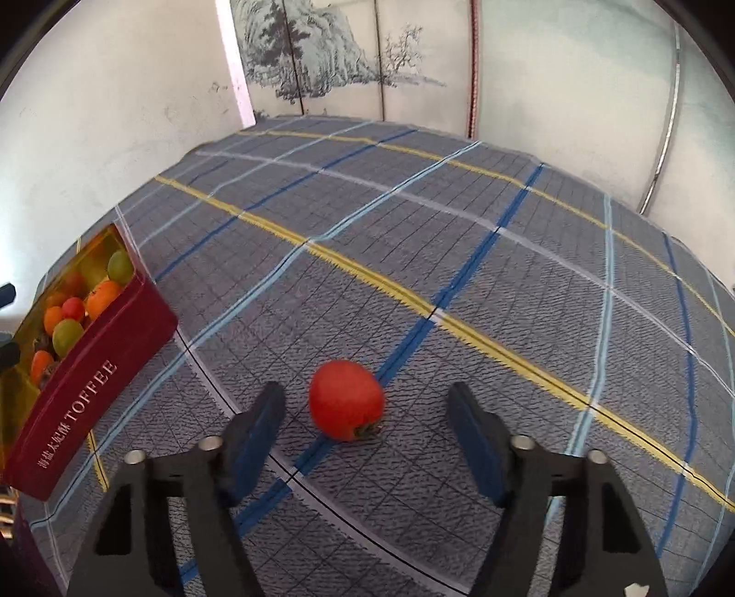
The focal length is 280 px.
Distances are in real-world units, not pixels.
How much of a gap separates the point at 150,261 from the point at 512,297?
31.7 cm

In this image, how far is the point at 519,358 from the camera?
0.132m

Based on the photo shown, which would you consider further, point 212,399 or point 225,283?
point 225,283

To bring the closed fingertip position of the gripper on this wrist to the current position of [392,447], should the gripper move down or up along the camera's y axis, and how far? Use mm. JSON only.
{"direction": "down", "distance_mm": 22}

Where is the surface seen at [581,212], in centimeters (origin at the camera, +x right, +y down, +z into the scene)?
(22.9, -10.6, 22.2)

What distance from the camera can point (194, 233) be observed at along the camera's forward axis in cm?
23.8

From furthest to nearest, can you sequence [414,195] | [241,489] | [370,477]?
1. [414,195]
2. [370,477]
3. [241,489]

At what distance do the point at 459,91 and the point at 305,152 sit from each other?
539 mm

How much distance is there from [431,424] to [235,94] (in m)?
2.001

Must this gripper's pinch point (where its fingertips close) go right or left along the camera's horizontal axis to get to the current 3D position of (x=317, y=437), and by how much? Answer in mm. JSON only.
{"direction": "left", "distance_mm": 23}

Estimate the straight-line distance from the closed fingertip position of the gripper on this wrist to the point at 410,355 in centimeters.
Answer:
2.8

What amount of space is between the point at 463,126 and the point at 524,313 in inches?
28.21

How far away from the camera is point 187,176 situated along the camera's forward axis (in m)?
0.369

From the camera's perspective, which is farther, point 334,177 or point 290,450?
point 334,177

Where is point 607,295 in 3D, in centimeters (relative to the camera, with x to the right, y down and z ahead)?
(17.8, -1.2, 15.2)

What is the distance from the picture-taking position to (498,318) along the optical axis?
149mm

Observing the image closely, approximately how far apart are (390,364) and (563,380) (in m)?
0.095

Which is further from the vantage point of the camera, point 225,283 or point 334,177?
point 334,177

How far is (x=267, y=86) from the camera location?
1.112m

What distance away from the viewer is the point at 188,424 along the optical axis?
0.121 meters

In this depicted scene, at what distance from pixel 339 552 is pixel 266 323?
128 millimetres

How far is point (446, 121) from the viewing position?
66.7 centimetres

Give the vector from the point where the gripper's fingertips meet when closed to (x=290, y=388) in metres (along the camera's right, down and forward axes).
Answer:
(-0.038, 0.001, 0.004)

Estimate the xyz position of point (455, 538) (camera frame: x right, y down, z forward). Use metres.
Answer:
(0.037, 0.092, 0.083)

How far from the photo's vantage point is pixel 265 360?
144mm

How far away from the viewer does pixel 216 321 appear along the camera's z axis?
0.537 feet

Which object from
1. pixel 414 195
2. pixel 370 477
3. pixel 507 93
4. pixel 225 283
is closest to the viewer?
pixel 370 477
